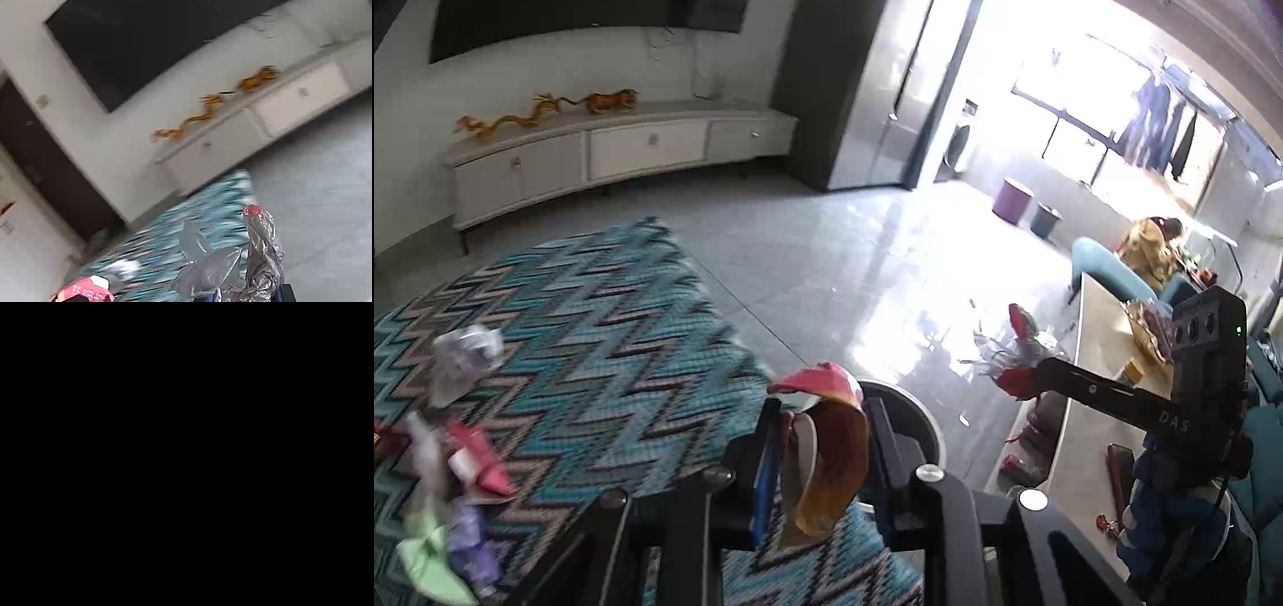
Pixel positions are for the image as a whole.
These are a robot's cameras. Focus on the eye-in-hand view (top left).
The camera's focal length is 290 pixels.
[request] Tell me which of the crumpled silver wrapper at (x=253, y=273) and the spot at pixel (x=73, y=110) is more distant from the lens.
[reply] The spot at pixel (x=73, y=110).
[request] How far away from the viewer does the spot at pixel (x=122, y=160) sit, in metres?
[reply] 2.013 m.
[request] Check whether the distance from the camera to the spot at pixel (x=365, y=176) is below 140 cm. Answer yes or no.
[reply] Yes.
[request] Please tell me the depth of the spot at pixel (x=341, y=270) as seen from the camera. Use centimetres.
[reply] 70.4 cm.
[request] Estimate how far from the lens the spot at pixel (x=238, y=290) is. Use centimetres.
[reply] 10.1 cm.
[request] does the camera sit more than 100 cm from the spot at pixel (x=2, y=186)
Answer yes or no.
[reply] Yes.
